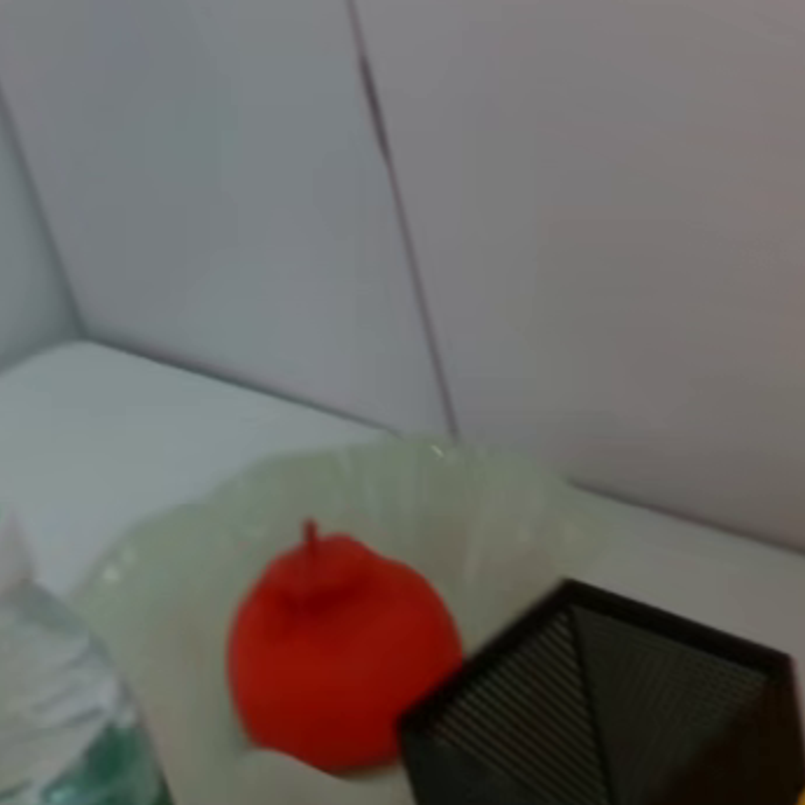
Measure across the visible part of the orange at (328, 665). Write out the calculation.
Actual size: about 8.1 cm
Edges: (272, 750), (397, 562)
Apparent size = sqrt((397 - 272)^2 + (750 - 562)^2) = 226 px
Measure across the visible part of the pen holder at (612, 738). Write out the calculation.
Actual size: about 9.6 cm
Edges: (402, 729), (801, 729)
Apparent size = 801 - 402 = 399 px
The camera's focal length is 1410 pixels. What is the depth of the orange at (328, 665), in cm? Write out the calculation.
Distance = focal length * actual size / apparent size = 1410 * 8.1 / 226 = 50.5 cm
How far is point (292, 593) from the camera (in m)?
0.510
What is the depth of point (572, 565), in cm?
52.5
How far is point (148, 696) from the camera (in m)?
0.553
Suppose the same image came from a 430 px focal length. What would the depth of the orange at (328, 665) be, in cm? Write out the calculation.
Distance = focal length * actual size / apparent size = 430 * 8.1 / 226 = 15.4 cm
